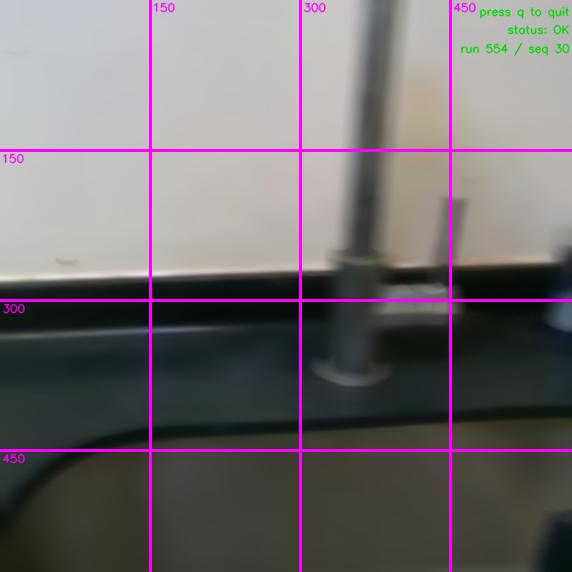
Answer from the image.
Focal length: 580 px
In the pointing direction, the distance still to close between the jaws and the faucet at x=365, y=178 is 12.0 inches.
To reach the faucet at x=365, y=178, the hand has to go right.
